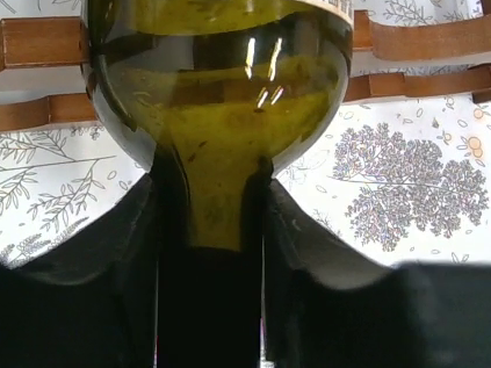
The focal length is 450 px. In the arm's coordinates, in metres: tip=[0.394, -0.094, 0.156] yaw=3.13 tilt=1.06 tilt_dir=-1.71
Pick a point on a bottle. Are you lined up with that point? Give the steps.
Bottle: pixel (216, 70)
Going straight down, the gripper lands at: (210, 184)
Offset right in the picture: about -0.011 m
Offset up in the picture: about 0.023 m
Picture right, in the arm's axes = (cos(yaw), sin(yaw)) = (cos(3.13), sin(3.13)) = (-1.000, 0.012)
Picture up, in the arm's axes = (-sin(yaw), cos(yaw)) = (-0.012, -1.000)
Move = offset right * picture right + offset up * picture up = -0.011 * (-1.000, 0.012) + 0.023 * (-0.012, -1.000) = (0.011, -0.023) m
Goal = tip + move = (0.394, -0.094) + (0.011, -0.023) = (0.405, -0.117) m
Distance to move = sqrt(0.011^2 + (-0.023)^2) = 0.025 m
Lined up (within 0.02 m)? 0.025 >= 0.02, so no
